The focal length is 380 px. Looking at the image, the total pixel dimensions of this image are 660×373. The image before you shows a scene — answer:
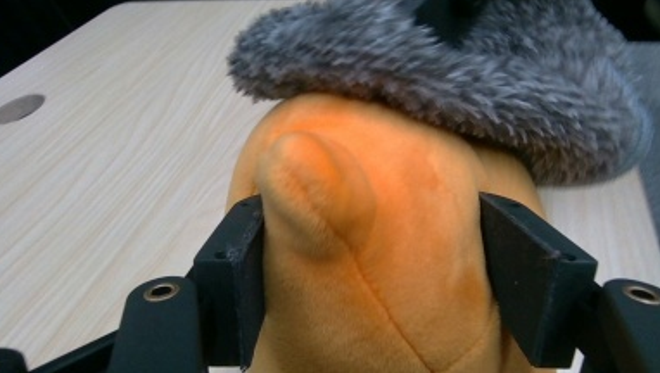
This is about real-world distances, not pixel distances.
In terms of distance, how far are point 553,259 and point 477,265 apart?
2.0cm

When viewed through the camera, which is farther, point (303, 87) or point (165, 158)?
point (165, 158)

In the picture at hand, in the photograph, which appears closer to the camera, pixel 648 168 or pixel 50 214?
pixel 50 214

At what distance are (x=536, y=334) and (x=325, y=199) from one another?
47mm

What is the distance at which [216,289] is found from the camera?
2.67 inches

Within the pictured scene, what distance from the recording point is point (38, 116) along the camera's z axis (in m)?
0.359

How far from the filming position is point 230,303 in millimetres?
68

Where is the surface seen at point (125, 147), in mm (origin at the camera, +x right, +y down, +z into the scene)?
(-163, -31, 303)

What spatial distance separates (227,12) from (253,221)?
45.2cm

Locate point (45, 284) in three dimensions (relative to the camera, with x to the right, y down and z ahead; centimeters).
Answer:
(-16.6, 5.7, 22.2)

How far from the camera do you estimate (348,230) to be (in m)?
0.075

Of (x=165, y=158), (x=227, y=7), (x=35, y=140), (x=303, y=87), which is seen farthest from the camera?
(x=227, y=7)

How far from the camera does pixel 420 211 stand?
0.259ft

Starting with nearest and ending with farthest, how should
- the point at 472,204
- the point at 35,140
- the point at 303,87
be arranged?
1. the point at 472,204
2. the point at 303,87
3. the point at 35,140

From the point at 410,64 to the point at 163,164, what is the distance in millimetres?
229

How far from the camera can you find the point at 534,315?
68 millimetres

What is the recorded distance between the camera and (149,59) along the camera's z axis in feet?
1.337

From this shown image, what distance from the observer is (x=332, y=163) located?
0.246 ft

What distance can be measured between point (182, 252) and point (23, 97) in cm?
31.0

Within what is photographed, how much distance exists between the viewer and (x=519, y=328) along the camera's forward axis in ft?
0.238

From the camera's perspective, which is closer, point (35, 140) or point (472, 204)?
point (472, 204)

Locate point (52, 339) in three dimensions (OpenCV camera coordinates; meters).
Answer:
(-0.144, 0.080, 0.197)

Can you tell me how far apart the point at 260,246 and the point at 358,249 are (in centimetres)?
2.1
